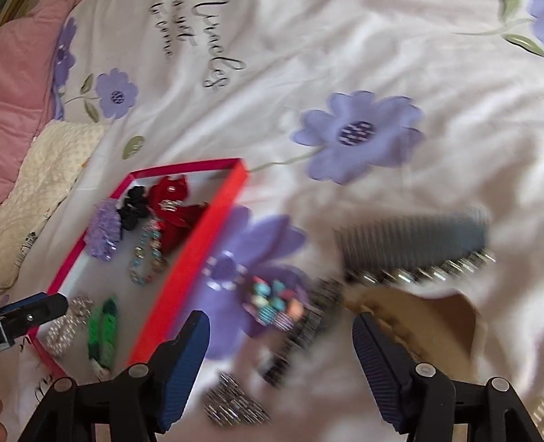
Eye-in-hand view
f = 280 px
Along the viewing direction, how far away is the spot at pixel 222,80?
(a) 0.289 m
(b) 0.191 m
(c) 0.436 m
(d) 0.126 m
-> (c)
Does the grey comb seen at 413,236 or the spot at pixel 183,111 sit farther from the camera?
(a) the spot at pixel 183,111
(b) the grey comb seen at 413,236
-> (a)
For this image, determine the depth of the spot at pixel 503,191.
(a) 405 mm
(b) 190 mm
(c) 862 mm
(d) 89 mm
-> (b)
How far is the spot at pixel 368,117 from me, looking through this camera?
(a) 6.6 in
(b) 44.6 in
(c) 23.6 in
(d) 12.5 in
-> (d)
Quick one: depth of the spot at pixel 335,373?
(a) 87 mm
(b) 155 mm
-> (b)
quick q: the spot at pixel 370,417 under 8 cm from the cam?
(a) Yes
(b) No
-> (b)
